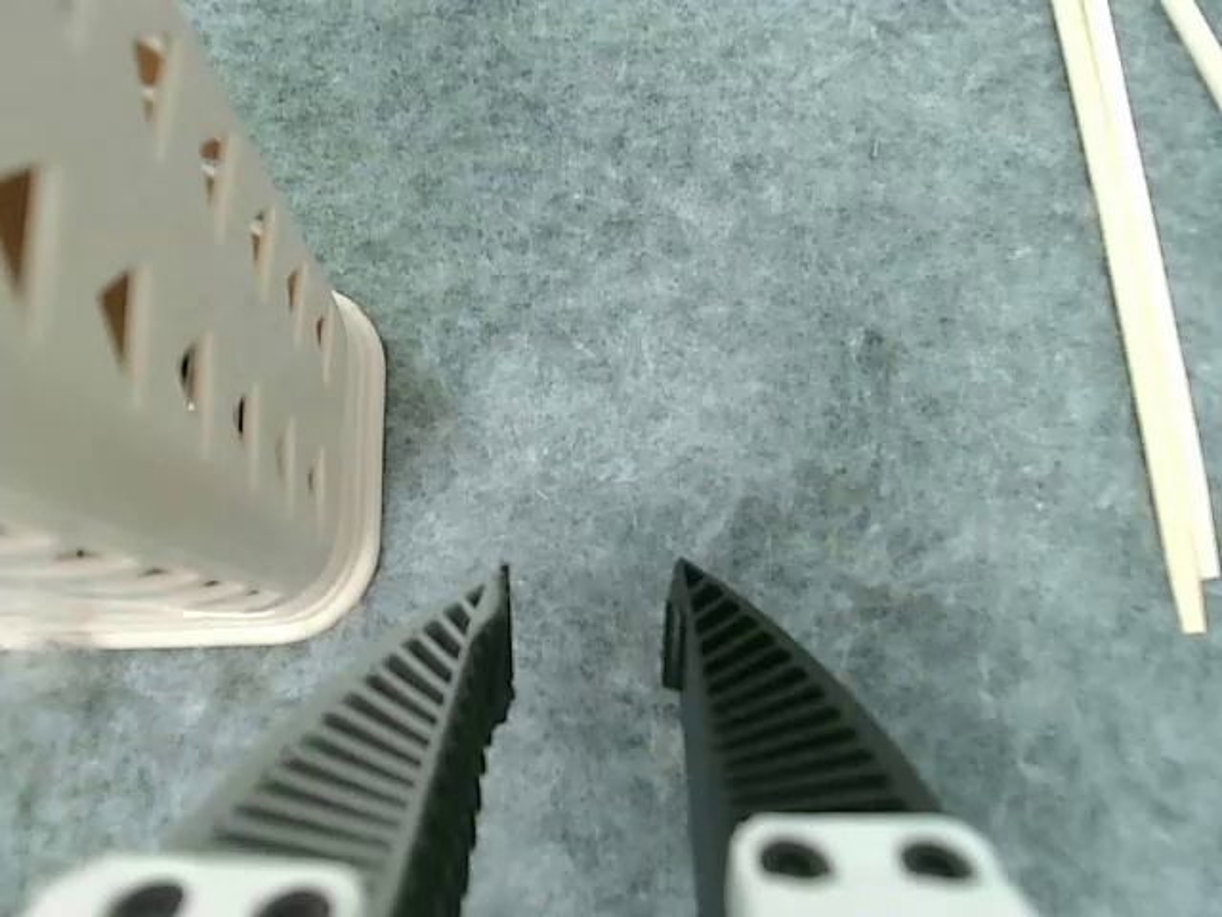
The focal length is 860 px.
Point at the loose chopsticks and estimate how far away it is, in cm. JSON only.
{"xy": [1146, 323], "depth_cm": 17.3}
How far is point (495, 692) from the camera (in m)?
0.118
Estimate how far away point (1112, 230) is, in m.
0.177
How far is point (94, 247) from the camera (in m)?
0.078
